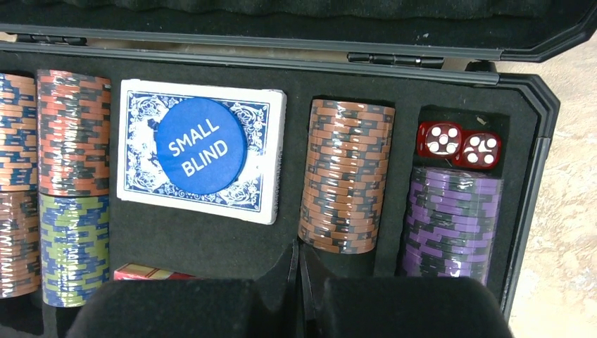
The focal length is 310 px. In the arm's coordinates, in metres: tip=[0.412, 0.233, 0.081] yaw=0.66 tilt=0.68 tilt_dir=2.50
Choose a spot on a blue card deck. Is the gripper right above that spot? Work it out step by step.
Blue card deck: pixel (260, 186)
Where the gripper would land: (304, 239)
Gap right in the image ≈ -0.020 m
Gap up in the image ≈ 0.028 m
Image right, in the arm's axes = (cos(yaw), sin(yaw)) = (cos(0.66), sin(0.66)) = (0.790, 0.613)
Image up, in the arm's axes = (-sin(yaw), cos(yaw)) = (-0.613, 0.790)
Move = gap right × image right + gap up × image up = -0.020 × (0.790, 0.613) + 0.028 × (-0.613, 0.790) = (-0.033, 0.010) m
Target = tip + move = (0.412, 0.233) + (-0.033, 0.010) = (0.379, 0.243) m
Length of the move = √((-0.033)² + 0.010²) = 0.034 m
Lined up (within 0.02 m)? 0.034 ≥ 0.02, so no
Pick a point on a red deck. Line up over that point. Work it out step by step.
Red deck: pixel (141, 272)
Where the gripper would land: (304, 239)
Gap right in the image ≈ -0.095 m
Gap up in the image ≈ -0.023 m
Image right, in the arm's axes = (cos(yaw), sin(yaw)) = (cos(0.66), sin(0.66)) = (0.790, 0.613)
Image up, in the arm's axes = (-sin(yaw), cos(yaw)) = (-0.613, 0.790)
Move = gap right × image right + gap up × image up = -0.095 × (0.790, 0.613) + (-0.023) × (-0.613, 0.790) = (-0.061, -0.076) m
Target = tip + move = (0.412, 0.233) + (-0.061, -0.076) = (0.351, 0.157) m
Length of the move = √((-0.061)² + (-0.076)²) = 0.097 m
Lined up already (within 0.02 m)? 0.097 ≥ 0.02, so no
